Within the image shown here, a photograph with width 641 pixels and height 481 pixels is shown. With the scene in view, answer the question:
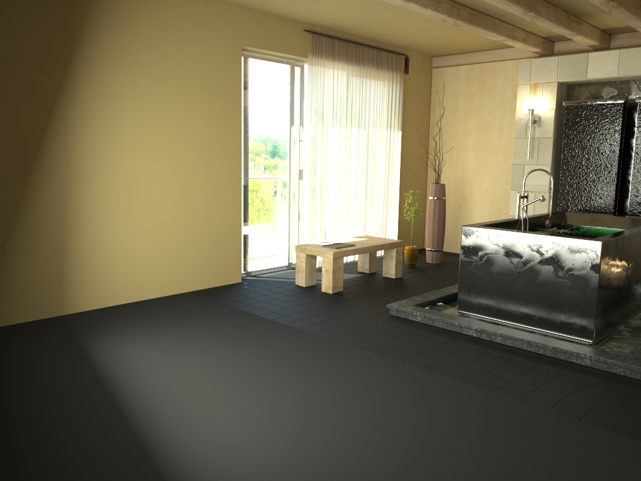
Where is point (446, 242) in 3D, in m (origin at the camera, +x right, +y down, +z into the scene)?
(1.74, 0.15, 7.71)

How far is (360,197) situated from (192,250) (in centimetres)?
241

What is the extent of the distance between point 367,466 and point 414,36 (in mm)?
5218

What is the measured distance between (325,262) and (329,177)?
1.43 meters

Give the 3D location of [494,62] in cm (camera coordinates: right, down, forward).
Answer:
(220, -213, 700)

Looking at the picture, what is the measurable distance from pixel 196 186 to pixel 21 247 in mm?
1566

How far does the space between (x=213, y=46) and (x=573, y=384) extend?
13.2ft

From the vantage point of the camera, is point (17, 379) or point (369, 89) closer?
point (17, 379)

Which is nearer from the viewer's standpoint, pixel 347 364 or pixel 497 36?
pixel 347 364

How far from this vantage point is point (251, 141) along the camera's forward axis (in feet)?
18.8

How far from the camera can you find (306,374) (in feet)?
10.8

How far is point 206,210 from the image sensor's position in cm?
523

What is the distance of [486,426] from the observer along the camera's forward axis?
2.69 metres

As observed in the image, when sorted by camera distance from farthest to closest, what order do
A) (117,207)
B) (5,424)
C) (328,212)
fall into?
(328,212)
(117,207)
(5,424)

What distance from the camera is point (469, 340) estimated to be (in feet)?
13.0

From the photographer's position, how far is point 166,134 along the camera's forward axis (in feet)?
15.9

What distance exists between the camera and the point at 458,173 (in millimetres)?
7485

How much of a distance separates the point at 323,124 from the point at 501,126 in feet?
7.85

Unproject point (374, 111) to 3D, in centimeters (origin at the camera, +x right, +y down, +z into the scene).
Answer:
(66, -147, 677)

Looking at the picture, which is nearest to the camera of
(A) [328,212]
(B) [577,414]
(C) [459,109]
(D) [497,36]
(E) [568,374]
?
(B) [577,414]

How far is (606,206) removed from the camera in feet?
19.5

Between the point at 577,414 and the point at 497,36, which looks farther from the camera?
the point at 497,36

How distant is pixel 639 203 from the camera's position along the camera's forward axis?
5721 millimetres
